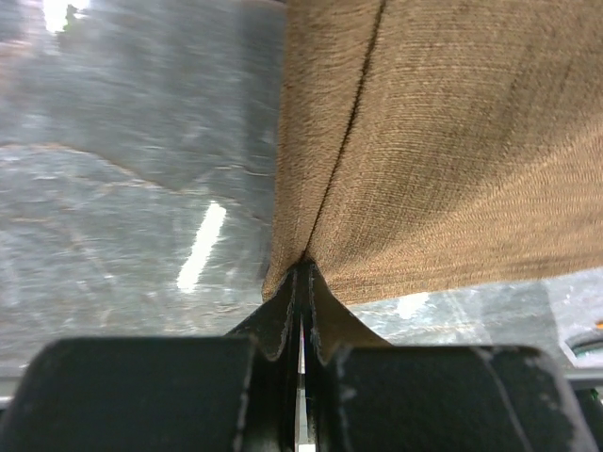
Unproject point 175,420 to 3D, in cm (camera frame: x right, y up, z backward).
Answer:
(-1.1, -1.6, -3.0)

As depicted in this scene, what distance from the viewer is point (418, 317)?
8.44 inches

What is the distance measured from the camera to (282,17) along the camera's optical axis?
0.084 meters

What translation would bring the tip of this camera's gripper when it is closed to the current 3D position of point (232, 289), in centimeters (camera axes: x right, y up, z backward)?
(-2.9, -0.7, -0.4)

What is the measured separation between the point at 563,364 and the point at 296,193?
1.314ft

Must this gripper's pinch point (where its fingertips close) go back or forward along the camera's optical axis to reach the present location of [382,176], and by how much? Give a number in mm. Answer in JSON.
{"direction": "back", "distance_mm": 22}

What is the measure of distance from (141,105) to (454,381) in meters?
0.092

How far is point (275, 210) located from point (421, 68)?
62 millimetres

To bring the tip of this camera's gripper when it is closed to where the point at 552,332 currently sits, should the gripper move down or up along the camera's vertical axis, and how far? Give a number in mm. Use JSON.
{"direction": "down", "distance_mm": 66}

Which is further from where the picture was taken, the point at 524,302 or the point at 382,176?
the point at 524,302

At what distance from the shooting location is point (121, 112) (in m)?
0.092

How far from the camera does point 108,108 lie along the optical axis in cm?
9.0

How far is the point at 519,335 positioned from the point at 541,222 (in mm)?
148

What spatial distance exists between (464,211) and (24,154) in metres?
0.148

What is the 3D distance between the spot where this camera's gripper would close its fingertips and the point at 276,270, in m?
0.011

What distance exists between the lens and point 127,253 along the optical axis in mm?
126

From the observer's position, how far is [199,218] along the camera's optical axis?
0.122 m

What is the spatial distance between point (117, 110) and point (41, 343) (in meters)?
0.115

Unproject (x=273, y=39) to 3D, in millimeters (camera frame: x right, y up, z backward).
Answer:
(-8, 45, -87)

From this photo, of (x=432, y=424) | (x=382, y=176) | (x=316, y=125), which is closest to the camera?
(x=432, y=424)

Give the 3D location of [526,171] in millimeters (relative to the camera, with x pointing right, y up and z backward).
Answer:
(84, 21, -140)

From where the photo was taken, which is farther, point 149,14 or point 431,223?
point 431,223

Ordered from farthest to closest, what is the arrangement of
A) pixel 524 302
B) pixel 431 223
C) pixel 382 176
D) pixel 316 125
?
pixel 524 302
pixel 431 223
pixel 382 176
pixel 316 125

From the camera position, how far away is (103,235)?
0.387ft

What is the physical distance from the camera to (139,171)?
0.105 metres

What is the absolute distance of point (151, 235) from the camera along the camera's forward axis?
123mm

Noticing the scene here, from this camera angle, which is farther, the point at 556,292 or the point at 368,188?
the point at 556,292
